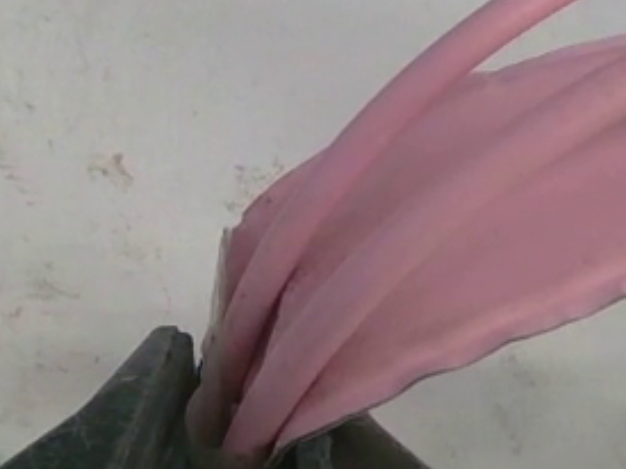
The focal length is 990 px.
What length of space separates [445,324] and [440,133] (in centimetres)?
2.2

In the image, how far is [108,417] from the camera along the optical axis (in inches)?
4.15

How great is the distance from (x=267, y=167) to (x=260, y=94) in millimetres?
35

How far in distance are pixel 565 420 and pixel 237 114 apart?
25.0 cm

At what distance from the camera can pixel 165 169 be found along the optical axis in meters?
0.433

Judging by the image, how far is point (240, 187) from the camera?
0.453 m

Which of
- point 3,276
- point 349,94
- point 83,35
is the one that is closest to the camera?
point 3,276

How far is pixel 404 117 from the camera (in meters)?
0.108

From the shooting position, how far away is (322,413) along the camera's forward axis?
0.100 metres

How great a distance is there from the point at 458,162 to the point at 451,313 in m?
0.015

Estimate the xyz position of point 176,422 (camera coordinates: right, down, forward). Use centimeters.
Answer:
(-1.5, 2.1, 10.8)

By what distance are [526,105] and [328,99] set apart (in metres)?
0.388

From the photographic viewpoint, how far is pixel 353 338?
10.3cm

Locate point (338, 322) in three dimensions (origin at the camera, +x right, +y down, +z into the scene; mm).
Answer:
(2, 9, 101)

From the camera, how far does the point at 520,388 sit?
530 millimetres

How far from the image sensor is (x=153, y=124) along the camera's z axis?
0.433 meters

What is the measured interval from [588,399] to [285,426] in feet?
1.593

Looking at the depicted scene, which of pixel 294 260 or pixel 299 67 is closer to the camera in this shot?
pixel 294 260

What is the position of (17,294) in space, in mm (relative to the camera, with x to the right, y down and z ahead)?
(-118, 24, 389)

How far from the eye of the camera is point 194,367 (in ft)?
0.405

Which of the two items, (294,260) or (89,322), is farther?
(89,322)

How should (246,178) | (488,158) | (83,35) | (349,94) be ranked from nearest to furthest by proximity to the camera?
(488,158) → (83,35) → (246,178) → (349,94)

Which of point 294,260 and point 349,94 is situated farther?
point 349,94
